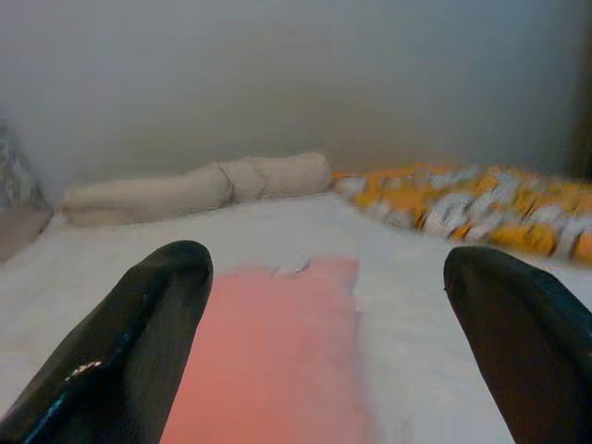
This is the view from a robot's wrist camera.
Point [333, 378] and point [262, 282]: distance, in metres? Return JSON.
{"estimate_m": 0.136}
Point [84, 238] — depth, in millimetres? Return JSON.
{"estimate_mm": 968}
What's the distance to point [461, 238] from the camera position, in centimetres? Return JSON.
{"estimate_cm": 80.6}
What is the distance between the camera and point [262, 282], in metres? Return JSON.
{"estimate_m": 0.391}
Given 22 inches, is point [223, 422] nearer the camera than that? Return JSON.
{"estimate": true}
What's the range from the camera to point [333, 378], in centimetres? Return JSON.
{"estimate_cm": 28.5}
